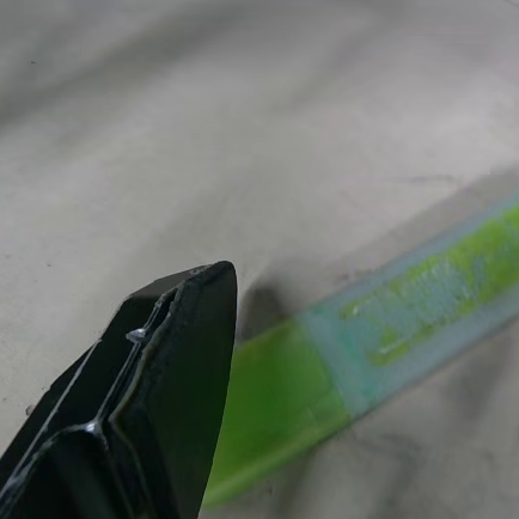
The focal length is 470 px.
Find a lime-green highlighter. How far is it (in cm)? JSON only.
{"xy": [311, 374], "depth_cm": 9.6}
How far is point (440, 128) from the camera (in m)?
0.14
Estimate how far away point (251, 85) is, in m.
0.14
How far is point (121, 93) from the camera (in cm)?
13.9
